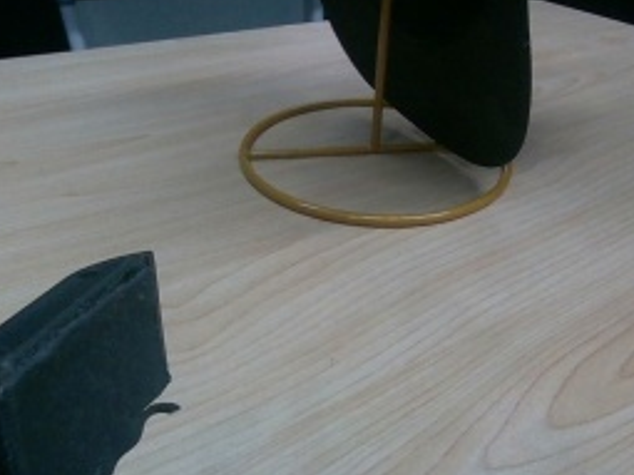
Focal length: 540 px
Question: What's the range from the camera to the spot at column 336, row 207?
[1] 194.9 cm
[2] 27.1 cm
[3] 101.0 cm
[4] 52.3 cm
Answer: 2

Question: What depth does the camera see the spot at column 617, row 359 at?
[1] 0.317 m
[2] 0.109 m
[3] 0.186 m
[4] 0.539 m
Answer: 3

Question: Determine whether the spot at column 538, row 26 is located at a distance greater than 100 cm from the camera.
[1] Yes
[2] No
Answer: 2

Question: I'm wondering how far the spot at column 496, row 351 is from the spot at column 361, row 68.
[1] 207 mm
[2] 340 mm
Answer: 1

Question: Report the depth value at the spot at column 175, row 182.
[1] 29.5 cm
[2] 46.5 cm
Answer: 1

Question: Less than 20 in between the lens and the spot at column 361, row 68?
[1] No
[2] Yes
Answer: 2

